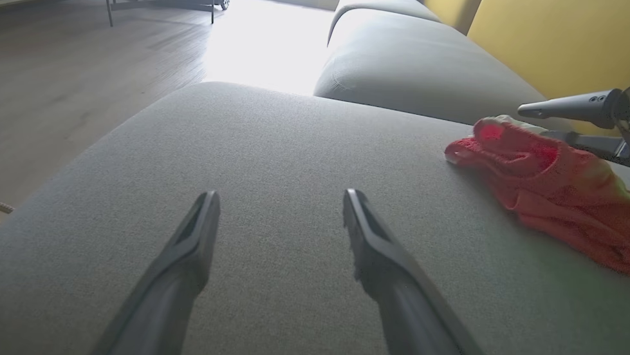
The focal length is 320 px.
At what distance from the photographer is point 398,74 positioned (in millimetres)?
707

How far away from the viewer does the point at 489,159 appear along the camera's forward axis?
0.362m

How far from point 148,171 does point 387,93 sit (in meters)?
0.522

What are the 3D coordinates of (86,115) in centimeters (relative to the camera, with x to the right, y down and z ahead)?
(-75.7, -20.4, 94.0)

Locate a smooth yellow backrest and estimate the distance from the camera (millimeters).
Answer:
(562, 18), 824 millimeters

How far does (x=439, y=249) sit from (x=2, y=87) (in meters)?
1.465

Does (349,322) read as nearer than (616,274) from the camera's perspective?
Yes

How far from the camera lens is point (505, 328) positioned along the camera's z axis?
0.250 m

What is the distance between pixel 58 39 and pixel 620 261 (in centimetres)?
206.9

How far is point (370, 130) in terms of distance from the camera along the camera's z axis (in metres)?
0.434

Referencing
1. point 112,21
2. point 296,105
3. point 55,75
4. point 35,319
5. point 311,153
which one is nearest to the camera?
point 35,319

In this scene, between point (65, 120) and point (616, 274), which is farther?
point (65, 120)

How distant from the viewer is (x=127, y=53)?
4.515ft

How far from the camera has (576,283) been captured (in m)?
0.287

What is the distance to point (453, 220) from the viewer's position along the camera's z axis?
319mm

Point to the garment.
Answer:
(562, 197)

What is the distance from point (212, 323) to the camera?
0.704ft

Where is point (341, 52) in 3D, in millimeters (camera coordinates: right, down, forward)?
(69, -330, 817)

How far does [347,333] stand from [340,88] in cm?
54.4
